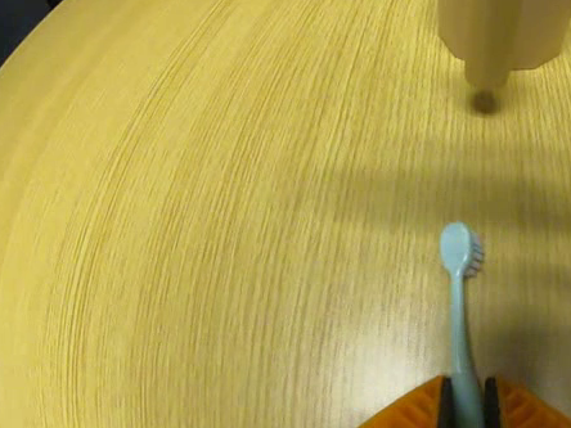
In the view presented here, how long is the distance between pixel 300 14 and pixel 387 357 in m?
0.244

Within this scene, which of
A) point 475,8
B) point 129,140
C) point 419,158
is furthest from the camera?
point 129,140

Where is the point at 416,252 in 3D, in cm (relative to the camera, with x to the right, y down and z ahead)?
(5.0, 1.7, 15.3)

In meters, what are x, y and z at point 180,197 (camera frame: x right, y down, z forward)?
(-0.055, -0.009, 0.207)

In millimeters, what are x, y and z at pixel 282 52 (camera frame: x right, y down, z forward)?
(-10, -110, 238)

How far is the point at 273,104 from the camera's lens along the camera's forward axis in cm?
21.7

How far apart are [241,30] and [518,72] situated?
189 mm

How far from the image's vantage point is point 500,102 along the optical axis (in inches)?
6.76

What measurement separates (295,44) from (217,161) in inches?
3.84

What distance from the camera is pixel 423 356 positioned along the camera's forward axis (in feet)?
0.441

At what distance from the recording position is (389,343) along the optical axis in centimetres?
14.1

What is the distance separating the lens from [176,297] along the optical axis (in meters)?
0.182

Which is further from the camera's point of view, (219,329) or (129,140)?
(129,140)

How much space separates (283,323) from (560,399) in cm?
11.0

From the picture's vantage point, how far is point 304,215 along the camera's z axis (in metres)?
0.178

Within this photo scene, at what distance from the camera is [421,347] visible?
0.136 meters

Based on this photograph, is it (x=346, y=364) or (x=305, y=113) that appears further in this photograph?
(x=305, y=113)

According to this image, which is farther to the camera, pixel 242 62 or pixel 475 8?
pixel 242 62

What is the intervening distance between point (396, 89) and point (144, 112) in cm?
16.1

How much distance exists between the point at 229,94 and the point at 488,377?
209mm

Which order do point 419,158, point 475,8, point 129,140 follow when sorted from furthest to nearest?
point 129,140
point 419,158
point 475,8

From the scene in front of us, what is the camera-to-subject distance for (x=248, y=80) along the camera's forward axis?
0.767ft

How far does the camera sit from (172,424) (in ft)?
0.516
